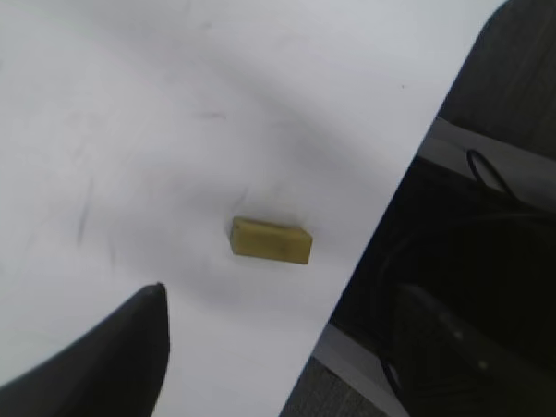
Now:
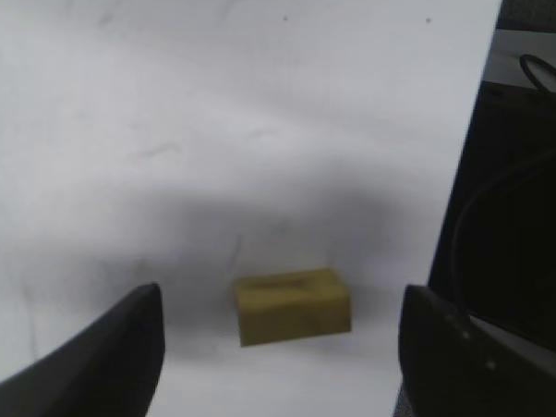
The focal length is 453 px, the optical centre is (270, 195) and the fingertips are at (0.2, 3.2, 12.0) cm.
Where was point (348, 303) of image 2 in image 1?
[310, 245]
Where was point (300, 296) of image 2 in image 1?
[281, 232]
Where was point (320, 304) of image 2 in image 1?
[293, 239]
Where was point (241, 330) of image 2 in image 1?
[236, 243]
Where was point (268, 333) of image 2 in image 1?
[254, 249]
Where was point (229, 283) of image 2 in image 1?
[231, 218]
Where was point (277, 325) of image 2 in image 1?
[261, 245]
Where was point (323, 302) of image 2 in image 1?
[294, 240]
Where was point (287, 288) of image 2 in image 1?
[272, 227]
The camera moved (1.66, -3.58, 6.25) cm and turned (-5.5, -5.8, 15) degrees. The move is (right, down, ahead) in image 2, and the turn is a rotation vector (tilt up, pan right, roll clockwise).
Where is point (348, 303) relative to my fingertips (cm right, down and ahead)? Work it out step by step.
Same point in image 1: (310, 245)
Lens distortion: small
Without the rotation = (310, 245) rotated by (5.5, 5.8, -15) degrees = (362, 184)
Shift in y = 184 - 303 = -119 px
Pixels from centre = 184 - 195 = -11 px
Depth = (focal length * move down - pixels from centre * move ahead) / shift = (453 * (-3.58) - (-11) * 6.25) / (-119) = (-1621.74 - (-68.75)) / (-119) = -1552.99 / (-119) = 13.1 cm
Right of the camera = (x - centre x) * depth / focal length = (348 - 270) * 13.1 / 453 = 2.3 cm
Down from the camera = (y - centre y) * depth / focal length = (303 - 195) * 13.1 / 453 = 3.1 cm
Offset = (right, down, depth) - fingertips = (2.3, 3.1, 13.1) - (0.2, 3.2, 12.0) = (2.1, -0.1, 1.1) cm
Would closing now pinch that exact spot? maybe
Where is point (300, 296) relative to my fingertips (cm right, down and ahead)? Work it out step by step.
Same point in image 1: (281, 232)
Lens distortion: small
Without the rotation = (281, 232) rotated by (5.5, 5.8, -15) degrees = (330, 179)
Shift in y = 179 - 296 = -117 px
Pixels from centre = 179 - 195 = -16 px
Depth = (focal length * move down - pixels from centre * move ahead) / shift = (453 * (-3.58) - (-16) * 6.25) / (-117) = (-1621.74 - (-100)) / (-117) = -1521.74 / (-117) = 13.0 cm
Right of the camera = (x - centre x) * depth / focal length = (300 - 270) * 13.0 / 453 = 0.9 cm
Down from the camera = (y - centre y) * depth / focal length = (296 - 195) * 13.0 / 453 = 2.9 cm
Offset = (right, down, depth) - fingertips = (0.9, 2.9, 13.0) - (0.2, 3.2, 12.0) = (0.7, -0.3, 1.0) cm
Would closing now pinch that exact spot? maybe
